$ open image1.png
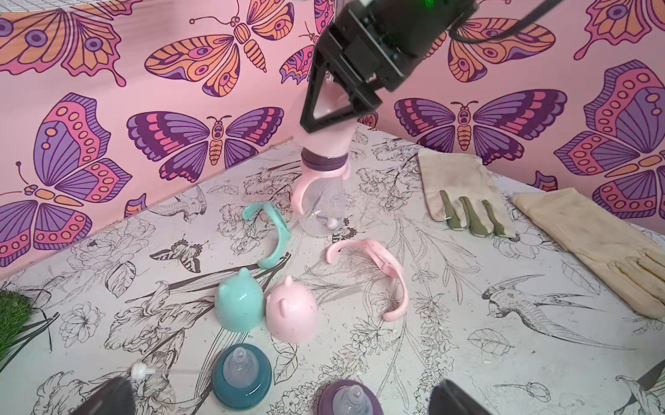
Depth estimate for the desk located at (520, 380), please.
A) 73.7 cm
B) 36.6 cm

B) 36.6 cm

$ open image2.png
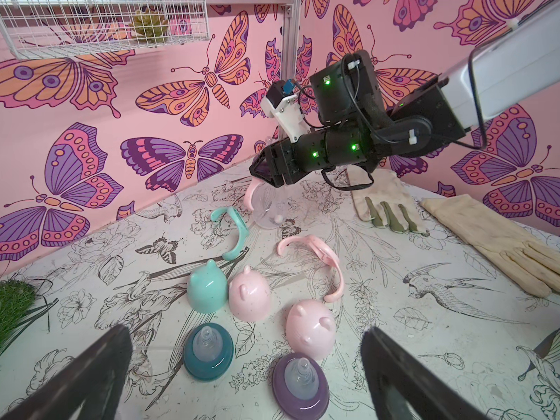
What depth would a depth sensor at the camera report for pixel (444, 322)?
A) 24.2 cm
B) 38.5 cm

B) 38.5 cm

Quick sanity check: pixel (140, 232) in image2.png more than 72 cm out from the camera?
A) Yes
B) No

B) No

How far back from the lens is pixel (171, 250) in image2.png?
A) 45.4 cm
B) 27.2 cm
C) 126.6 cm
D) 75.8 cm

A) 45.4 cm

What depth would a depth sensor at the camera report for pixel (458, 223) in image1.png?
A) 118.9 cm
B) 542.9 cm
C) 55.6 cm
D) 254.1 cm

C) 55.6 cm

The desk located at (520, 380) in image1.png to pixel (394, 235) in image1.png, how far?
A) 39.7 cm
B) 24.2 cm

B) 24.2 cm

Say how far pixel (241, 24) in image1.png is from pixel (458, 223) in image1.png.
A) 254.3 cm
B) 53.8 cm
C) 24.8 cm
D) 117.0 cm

B) 53.8 cm

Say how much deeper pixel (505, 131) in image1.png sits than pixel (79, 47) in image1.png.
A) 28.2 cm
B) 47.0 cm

A) 28.2 cm

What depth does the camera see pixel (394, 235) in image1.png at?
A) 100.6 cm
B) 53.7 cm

B) 53.7 cm

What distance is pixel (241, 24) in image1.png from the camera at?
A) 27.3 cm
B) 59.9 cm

B) 59.9 cm

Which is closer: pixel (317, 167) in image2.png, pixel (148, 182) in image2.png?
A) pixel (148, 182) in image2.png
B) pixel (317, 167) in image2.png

B) pixel (317, 167) in image2.png

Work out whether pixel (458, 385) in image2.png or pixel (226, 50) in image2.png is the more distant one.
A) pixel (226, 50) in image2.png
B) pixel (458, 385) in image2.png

A) pixel (226, 50) in image2.png

